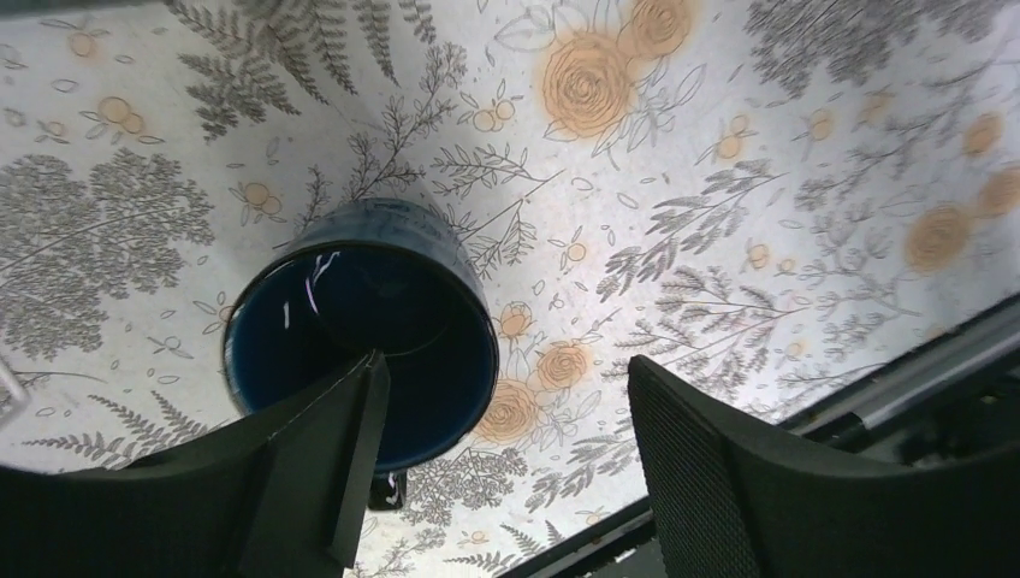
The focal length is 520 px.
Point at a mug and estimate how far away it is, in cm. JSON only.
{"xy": [369, 285], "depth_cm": 24.4}
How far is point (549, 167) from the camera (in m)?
0.241
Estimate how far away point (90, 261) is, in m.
0.228
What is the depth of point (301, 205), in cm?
23.2
